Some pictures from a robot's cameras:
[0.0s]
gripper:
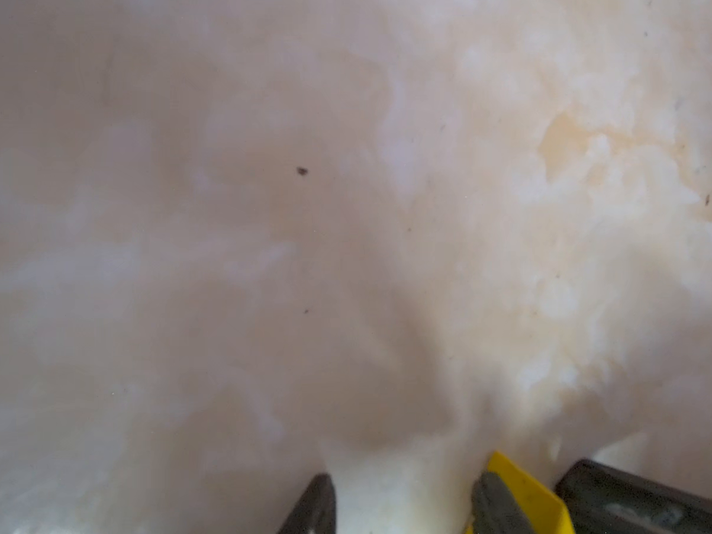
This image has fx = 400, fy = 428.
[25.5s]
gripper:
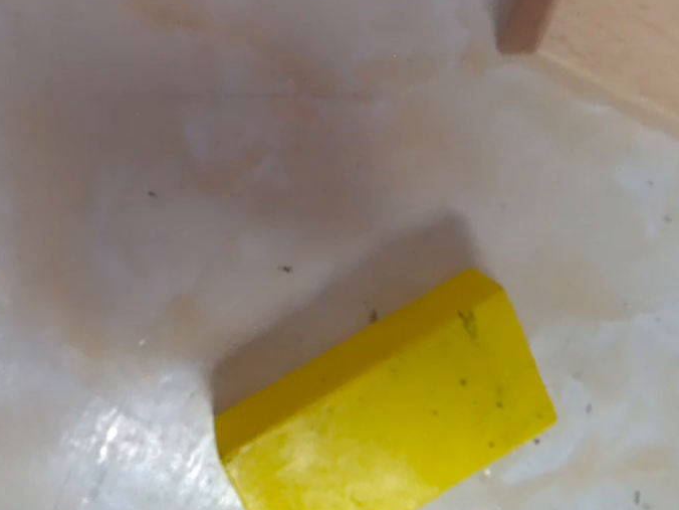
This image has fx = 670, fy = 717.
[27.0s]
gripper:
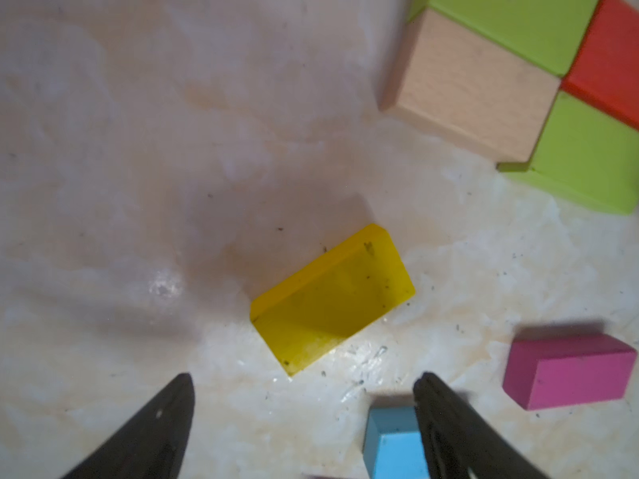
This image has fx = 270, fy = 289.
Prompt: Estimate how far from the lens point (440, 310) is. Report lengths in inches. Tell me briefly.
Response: The camera is 5.3 in from point (440, 310).

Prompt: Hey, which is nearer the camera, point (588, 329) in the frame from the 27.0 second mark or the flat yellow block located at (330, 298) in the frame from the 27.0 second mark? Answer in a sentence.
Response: It looks like the flat yellow block located at (330, 298) in the frame from the 27.0 second mark is nearer.

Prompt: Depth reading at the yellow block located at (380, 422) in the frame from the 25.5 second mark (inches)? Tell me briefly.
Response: Roughly 5.1 in from the viewpoint.

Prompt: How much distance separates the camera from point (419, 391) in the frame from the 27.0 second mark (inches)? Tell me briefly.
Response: Its depth is about 3.8 in.

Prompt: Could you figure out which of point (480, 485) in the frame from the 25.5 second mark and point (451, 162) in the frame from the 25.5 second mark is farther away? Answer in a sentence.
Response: Point (480, 485) in the frame from the 25.5 second mark is the farther one.

